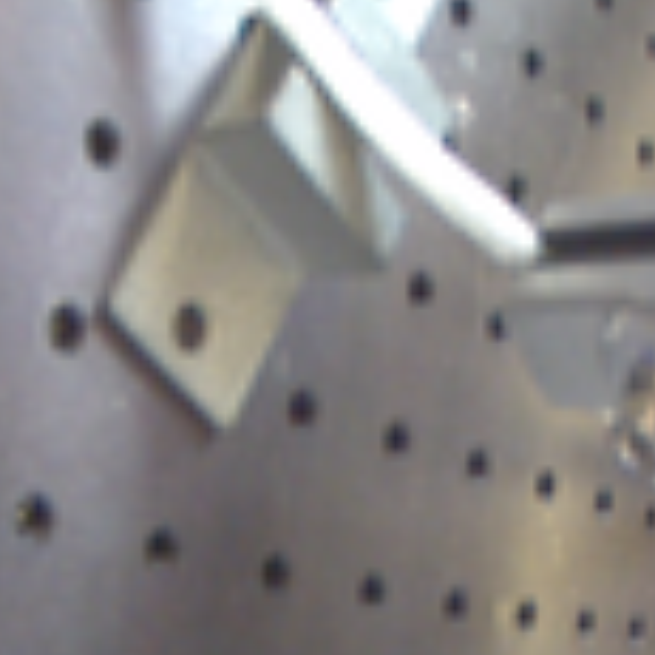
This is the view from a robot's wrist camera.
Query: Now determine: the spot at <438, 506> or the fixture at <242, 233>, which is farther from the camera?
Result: spot at <438, 506>
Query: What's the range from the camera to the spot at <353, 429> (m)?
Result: 0.187
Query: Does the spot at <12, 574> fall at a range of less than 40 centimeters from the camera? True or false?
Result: true
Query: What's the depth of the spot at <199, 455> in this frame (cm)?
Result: 16.7
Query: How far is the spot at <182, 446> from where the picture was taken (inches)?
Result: 6.5
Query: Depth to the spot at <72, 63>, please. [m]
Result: 0.150
